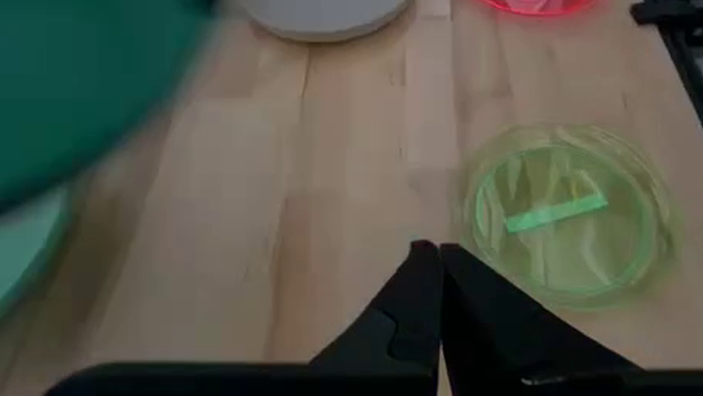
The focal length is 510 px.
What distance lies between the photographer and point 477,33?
1.550 ft

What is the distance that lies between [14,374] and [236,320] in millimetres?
139

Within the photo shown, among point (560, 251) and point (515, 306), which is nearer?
point (515, 306)

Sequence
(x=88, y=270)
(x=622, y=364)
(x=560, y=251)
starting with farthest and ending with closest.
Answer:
(x=88, y=270), (x=560, y=251), (x=622, y=364)

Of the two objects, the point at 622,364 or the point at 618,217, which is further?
the point at 618,217

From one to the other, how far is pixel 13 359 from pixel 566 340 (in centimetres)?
38.0

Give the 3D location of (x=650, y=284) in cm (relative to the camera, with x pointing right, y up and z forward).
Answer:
(19.8, -5.8, 31.7)

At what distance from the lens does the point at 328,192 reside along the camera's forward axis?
38.9cm

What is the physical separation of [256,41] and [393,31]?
0.440ft

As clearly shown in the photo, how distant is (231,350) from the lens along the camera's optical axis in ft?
1.081

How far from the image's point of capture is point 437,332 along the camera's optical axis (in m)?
0.067

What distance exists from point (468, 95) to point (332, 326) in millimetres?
228

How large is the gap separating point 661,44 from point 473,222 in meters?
0.269

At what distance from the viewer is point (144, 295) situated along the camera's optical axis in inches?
14.12

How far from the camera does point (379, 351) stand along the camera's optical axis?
0.062 meters

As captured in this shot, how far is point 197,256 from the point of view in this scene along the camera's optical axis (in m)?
0.371

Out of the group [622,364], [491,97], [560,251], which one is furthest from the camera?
[491,97]

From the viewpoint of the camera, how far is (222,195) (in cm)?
39.9

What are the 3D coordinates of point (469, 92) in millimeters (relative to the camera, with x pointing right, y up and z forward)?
(104, 92, 430)

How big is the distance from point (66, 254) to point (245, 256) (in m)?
0.133

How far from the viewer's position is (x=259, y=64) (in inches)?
18.89

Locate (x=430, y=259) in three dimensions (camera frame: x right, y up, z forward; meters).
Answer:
(0.015, -0.012, 0.096)

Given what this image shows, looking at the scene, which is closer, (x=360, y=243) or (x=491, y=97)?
(x=360, y=243)
